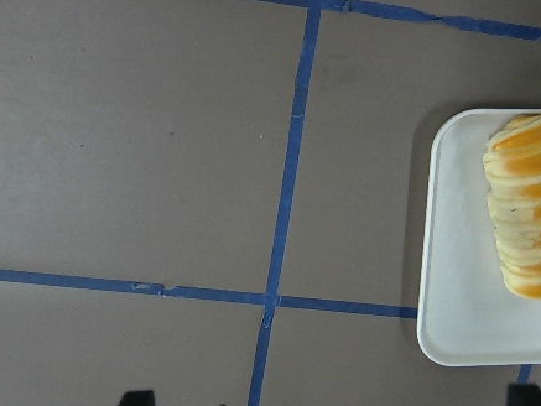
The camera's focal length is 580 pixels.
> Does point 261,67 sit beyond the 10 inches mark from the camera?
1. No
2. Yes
2
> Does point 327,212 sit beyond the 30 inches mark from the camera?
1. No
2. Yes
1
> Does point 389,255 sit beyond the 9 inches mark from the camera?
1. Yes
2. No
1
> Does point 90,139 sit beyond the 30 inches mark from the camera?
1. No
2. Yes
1
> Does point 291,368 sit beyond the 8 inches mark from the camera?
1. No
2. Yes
2
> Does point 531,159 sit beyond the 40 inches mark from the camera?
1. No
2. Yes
1
